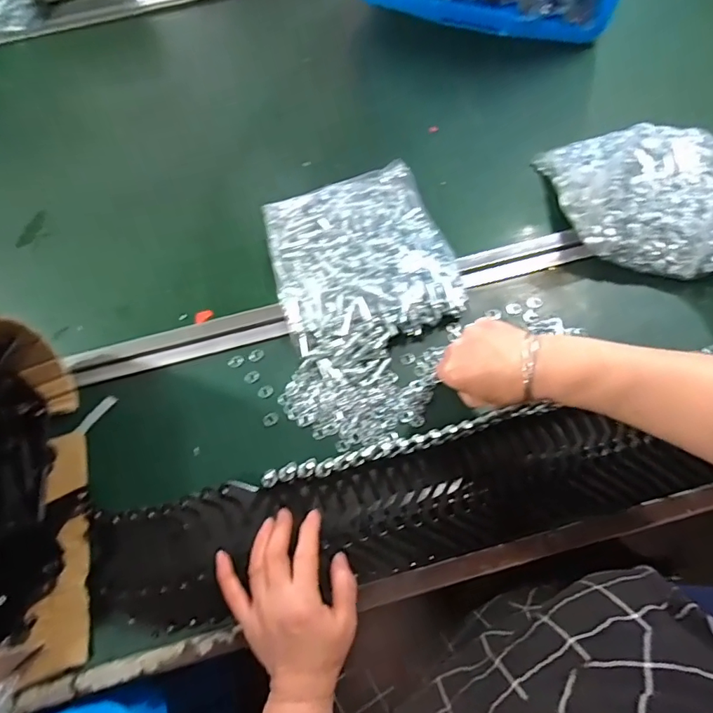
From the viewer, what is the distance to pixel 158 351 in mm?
542

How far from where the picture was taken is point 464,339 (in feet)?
1.443

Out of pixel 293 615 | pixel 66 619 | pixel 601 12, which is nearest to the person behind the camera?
pixel 293 615

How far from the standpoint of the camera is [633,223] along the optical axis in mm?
522

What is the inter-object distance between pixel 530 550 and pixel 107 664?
1.280 ft

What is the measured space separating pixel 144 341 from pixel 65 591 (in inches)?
10.09

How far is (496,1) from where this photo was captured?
730 mm

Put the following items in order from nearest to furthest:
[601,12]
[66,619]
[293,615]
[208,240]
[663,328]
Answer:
[293,615], [66,619], [663,328], [601,12], [208,240]

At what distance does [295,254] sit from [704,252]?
44.4 centimetres

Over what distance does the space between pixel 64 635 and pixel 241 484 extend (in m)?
0.197

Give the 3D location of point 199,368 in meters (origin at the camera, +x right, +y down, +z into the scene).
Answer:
(-0.173, 0.014, 0.532)

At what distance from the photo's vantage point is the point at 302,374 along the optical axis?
521 millimetres

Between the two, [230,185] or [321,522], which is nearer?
[321,522]

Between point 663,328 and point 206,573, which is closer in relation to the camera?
point 206,573

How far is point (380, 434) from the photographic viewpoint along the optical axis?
49.0 cm

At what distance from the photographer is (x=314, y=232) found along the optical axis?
0.564 meters

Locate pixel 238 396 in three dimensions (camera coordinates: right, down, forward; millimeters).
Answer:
(-126, 43, 517)

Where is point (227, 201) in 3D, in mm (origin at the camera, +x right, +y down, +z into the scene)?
(-234, -280, 876)

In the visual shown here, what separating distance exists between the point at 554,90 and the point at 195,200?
1.946 ft

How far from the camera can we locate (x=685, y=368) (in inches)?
13.67

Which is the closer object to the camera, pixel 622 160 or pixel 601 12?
pixel 622 160

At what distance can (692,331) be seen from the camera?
51.8 centimetres

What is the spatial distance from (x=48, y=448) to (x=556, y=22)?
0.866 meters
